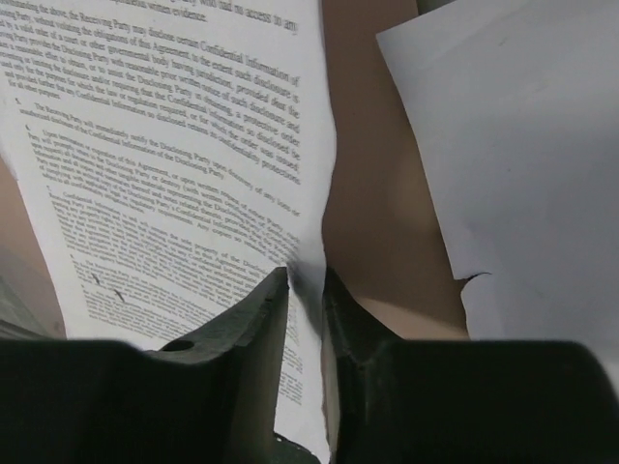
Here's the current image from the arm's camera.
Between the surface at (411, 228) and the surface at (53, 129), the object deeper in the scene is the surface at (53, 129).
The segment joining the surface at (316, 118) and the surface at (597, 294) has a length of 9.1 cm.
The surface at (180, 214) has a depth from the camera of 17.2 cm.
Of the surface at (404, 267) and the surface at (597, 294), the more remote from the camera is the surface at (404, 267).
